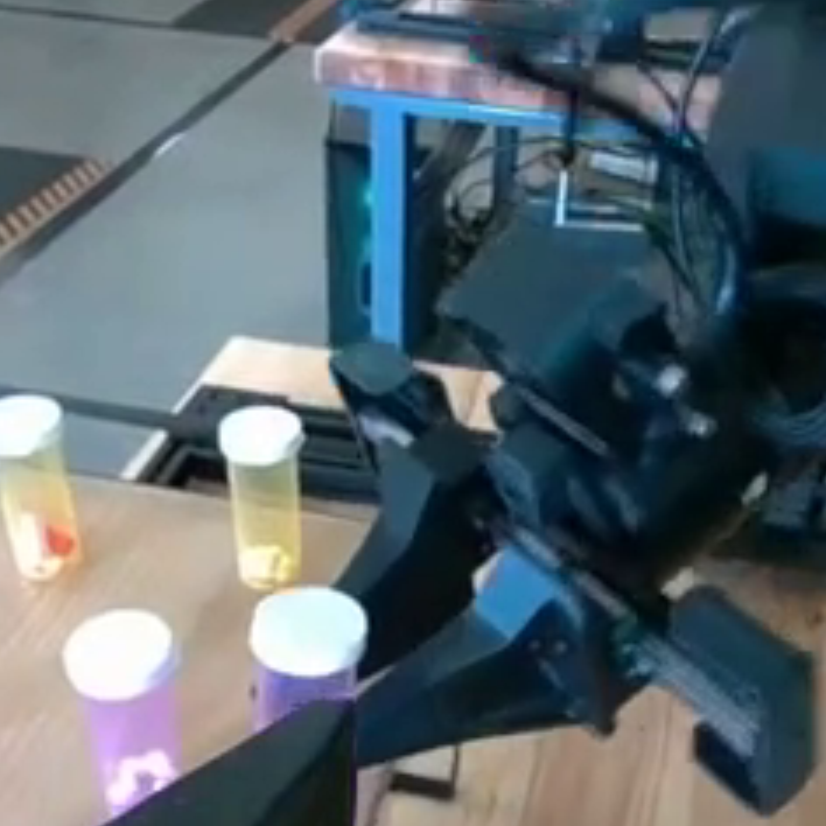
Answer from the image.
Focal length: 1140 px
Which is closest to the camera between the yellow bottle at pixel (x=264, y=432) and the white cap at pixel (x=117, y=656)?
the white cap
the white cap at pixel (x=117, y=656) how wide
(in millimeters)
27mm
